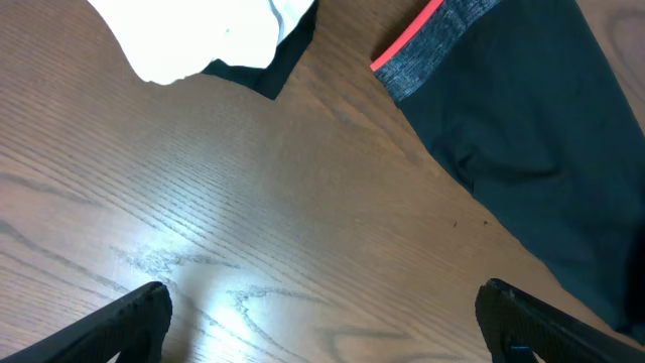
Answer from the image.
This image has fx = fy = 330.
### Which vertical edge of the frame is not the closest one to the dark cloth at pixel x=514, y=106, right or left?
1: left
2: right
1

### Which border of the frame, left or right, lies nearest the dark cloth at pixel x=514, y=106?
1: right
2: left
1

